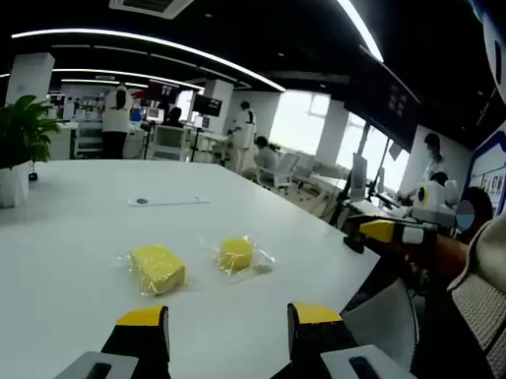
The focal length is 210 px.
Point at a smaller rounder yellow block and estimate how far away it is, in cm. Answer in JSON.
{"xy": [237, 254], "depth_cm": 44.0}
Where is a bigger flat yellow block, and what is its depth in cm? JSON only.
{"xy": [156, 269], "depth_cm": 33.1}
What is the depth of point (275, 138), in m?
5.75
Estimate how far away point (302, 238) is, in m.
0.67
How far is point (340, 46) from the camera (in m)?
2.35
